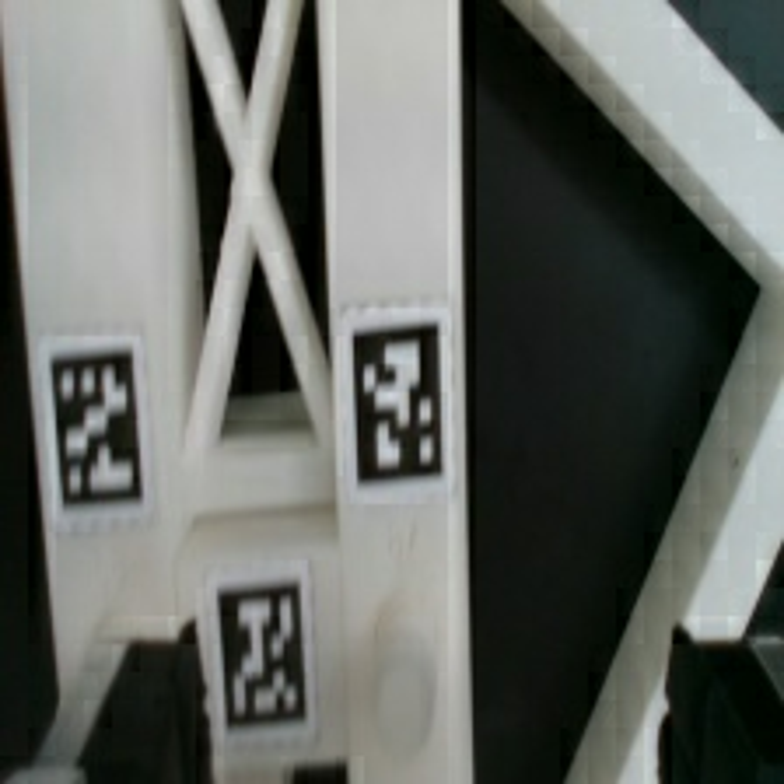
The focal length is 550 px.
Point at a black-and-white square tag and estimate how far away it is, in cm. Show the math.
Position in the image: (92, 393)
Endpoints: (45, 434), (146, 429)
Size in pixels = √((146 - 45)² + (434 - 429)²) = 101 px
Real size ≈ 2.4 cm
Distance = focal length × real size / size in pixels = 550 × 2.4 / 101 = 13.1 cm
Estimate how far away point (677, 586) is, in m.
0.213
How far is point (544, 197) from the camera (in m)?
0.215
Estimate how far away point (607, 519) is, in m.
0.229
